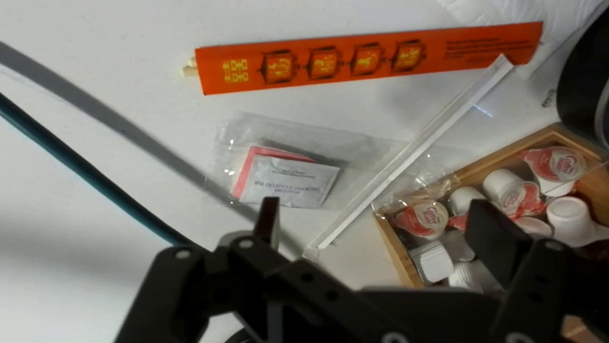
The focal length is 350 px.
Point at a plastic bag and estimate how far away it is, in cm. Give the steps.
Pixel: (307, 165)
Edges: (214, 152), (369, 180)
Size in pixels = sqrt((369 - 214)^2 + (180 - 152)^2) = 158 px
Actual size ≈ 12.0 cm
Depth = focal length * actual size / size in pixels = 350 * 12.0 / 158 = 26.6 cm
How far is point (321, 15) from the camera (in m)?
0.20
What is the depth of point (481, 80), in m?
0.25
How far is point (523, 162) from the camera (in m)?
0.29
